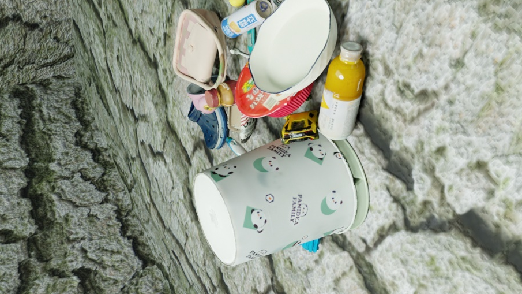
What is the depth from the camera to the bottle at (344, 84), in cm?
94.7
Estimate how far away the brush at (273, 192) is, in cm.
122.2
